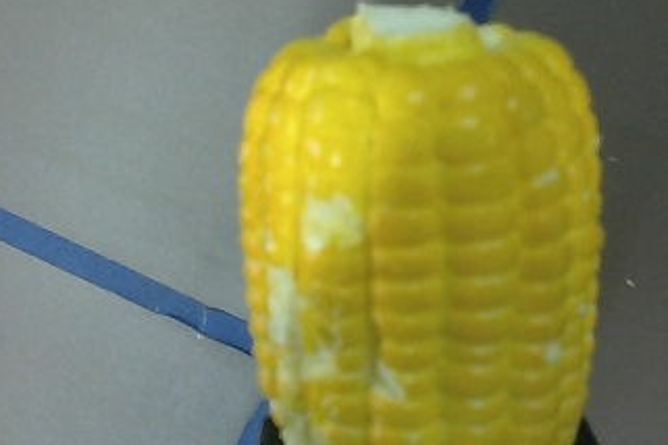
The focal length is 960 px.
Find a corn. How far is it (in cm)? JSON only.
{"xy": [421, 148], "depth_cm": 11.6}
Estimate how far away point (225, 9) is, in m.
0.288
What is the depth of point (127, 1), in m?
0.289
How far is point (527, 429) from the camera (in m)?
0.127
